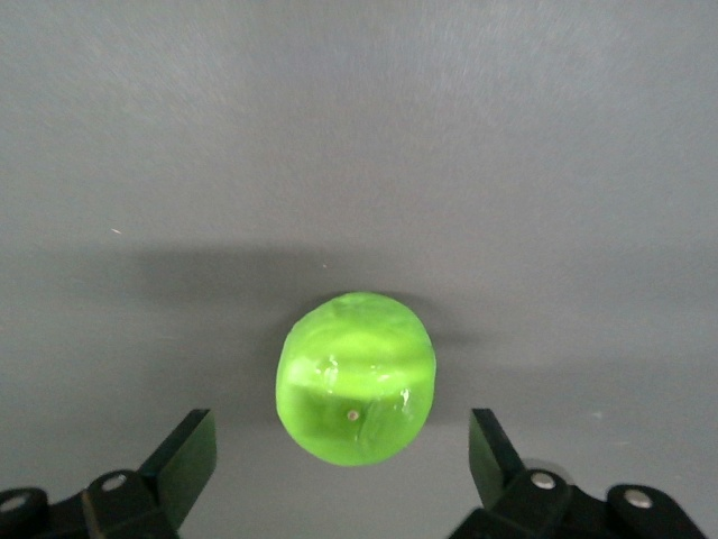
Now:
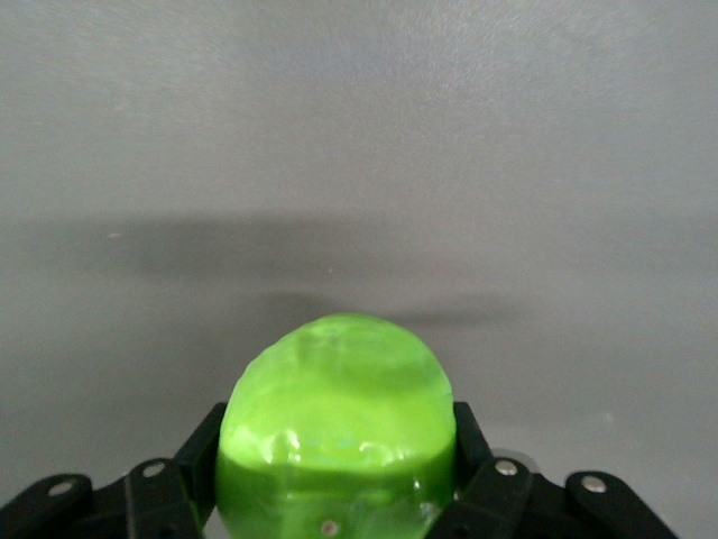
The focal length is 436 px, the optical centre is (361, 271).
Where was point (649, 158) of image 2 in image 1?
[627, 158]
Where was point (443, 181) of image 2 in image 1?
[433, 179]
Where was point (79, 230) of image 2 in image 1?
[85, 226]
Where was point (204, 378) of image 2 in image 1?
[203, 371]
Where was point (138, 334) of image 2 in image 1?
[139, 327]
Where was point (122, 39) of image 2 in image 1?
[132, 46]
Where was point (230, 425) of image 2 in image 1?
moved
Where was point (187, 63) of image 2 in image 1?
[192, 68]
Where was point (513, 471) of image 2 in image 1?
on the gripper
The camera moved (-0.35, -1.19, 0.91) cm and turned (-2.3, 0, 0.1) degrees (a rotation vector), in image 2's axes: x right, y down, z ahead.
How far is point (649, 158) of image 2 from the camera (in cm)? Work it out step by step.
Same point in image 1: (627, 158)
Lens distortion: small
Without the rotation = (627, 158) rotated by (2.3, 0, -0.1) degrees = (630, 139)
Parallax in x = 630 - 649 = -19 px
Pixels from centre = 630 - 361 = 269 px
Depth = (focal length · move right - pixels from centre · move ahead) / parallax = (436 · (-0.35) - 269 · 0.91) / (-19) = (-152.6 - 244.79) / (-19) = -397.39 / (-19) = 20.9 cm
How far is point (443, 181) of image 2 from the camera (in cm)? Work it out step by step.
Same point in image 1: (433, 179)
Lens distortion: small
Without the rotation = (433, 179) rotated by (2.3, 0, -0.1) degrees = (433, 160)
Parallax in y = 160 - 181 = -21 px
Pixels from centre = 160 - 271 = -111 px
Depth = (focal length · move down - pixels from centre · move ahead) / parallax = (436 · (-1.19) - (-111) · 0.91) / (-21) = (-518.84 - (-101.01)) / (-21) = -417.83 / (-21) = 19.9 cm
